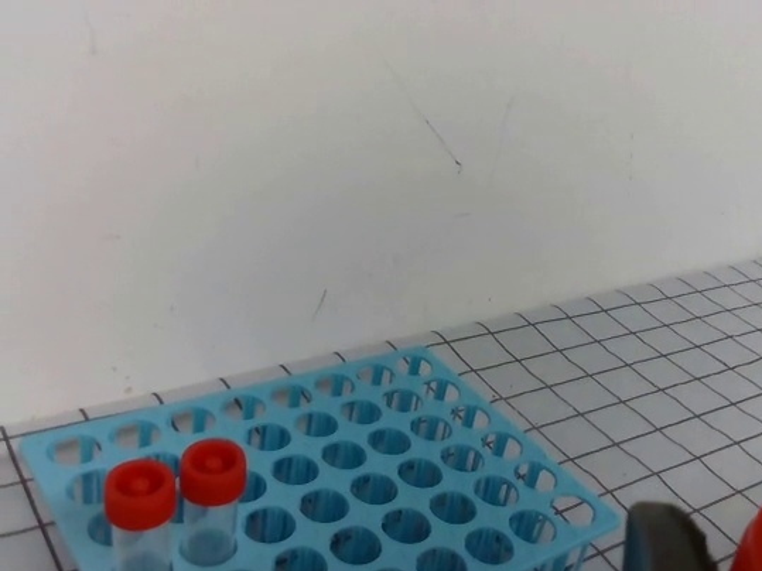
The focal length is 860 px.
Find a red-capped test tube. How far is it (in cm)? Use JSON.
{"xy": [212, 469], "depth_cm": 42.5}
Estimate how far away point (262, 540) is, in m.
0.45
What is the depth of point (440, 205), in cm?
66.5
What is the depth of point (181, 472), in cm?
41.2
